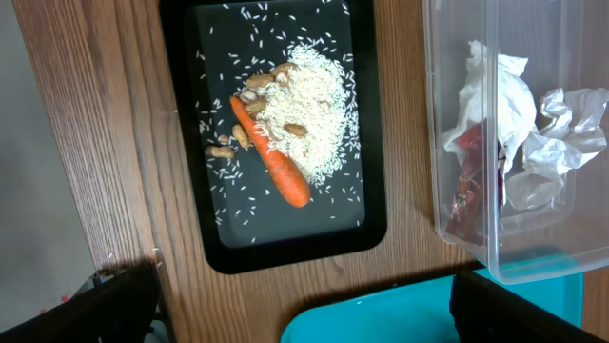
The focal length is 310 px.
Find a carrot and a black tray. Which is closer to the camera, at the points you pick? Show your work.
Carrot: pixel (271, 156), depth ≈ 30.3 cm
Black tray: pixel (374, 143), depth ≈ 34.2 cm
Comparison: 30.3 < 34.2
Answer: carrot
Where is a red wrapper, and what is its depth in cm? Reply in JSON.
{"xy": [467, 186], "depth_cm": 32.1}
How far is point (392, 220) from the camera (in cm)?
36.6
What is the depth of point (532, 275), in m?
0.28
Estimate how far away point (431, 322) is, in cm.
40.3
